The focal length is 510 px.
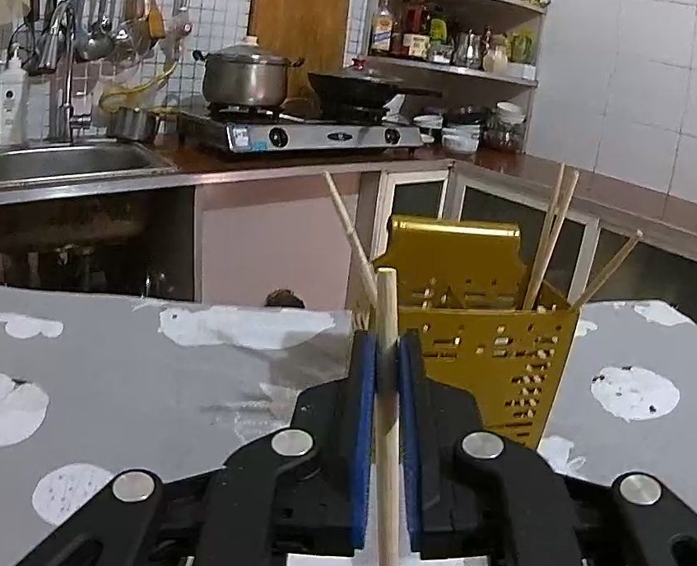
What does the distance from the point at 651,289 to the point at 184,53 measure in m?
1.603

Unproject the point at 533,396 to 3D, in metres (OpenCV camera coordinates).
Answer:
(0.136, 0.088, 0.356)

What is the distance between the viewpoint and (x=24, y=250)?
3.158 ft

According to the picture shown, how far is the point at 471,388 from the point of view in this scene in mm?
345

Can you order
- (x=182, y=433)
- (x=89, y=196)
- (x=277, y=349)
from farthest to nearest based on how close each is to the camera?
1. (x=89, y=196)
2. (x=277, y=349)
3. (x=182, y=433)

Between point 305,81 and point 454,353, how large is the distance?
1.674m

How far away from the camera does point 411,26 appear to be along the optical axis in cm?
185.3

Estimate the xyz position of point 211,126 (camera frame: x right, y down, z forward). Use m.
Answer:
(-0.358, -0.396, 1.238)

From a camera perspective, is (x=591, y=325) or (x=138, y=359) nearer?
(x=138, y=359)

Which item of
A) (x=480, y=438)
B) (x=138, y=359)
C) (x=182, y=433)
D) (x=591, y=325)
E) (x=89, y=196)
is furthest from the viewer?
(x=89, y=196)

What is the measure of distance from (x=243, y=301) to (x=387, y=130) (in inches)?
26.77

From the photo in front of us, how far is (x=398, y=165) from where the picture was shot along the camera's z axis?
59.13 inches

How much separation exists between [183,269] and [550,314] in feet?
3.506

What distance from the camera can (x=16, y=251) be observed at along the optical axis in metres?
0.952

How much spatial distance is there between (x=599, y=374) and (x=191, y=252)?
96.8 cm

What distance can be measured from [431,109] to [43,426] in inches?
84.79

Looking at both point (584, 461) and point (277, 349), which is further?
point (277, 349)

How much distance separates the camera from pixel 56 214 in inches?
38.13

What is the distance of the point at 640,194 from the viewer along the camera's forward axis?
4.946 feet

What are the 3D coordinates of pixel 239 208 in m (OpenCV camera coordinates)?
(-0.271, -0.181, 1.239)

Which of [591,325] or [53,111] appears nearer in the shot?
[591,325]

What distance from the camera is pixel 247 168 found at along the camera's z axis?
1.177m

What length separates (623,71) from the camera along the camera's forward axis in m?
1.625
